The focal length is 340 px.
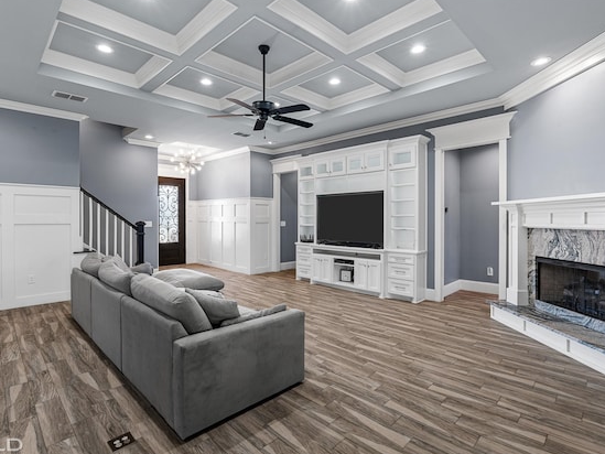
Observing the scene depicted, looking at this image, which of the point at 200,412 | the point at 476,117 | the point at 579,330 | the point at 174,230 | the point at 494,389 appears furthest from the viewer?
the point at 174,230

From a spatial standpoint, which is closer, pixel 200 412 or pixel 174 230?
pixel 200 412

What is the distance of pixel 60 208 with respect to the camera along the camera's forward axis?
17.5 feet

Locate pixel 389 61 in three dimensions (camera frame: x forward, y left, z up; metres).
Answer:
(4.21, -1.06, 2.02)

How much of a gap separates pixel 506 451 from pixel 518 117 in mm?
4127

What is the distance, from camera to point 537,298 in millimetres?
4342

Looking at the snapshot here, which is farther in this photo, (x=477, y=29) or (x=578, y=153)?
(x=578, y=153)

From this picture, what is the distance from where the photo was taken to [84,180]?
263 inches

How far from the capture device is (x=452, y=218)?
20.1 feet

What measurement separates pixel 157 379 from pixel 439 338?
9.60 feet

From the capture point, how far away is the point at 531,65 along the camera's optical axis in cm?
378

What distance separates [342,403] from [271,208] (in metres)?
6.32

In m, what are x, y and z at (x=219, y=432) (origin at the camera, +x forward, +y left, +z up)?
(2.12, 0.52, -1.28)

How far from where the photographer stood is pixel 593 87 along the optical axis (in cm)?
350

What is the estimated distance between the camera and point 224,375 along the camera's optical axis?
2160 mm

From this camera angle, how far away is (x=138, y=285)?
256 centimetres

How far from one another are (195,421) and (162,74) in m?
3.89

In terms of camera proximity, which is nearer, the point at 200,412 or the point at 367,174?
the point at 200,412

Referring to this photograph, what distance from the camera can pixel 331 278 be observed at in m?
6.48

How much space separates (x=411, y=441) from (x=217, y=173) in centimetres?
799

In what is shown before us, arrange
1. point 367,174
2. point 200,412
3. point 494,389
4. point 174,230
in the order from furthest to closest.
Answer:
point 174,230
point 367,174
point 494,389
point 200,412

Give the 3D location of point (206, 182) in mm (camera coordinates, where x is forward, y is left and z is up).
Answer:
(9379, 2626, 1219)

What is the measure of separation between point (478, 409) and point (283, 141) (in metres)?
6.08
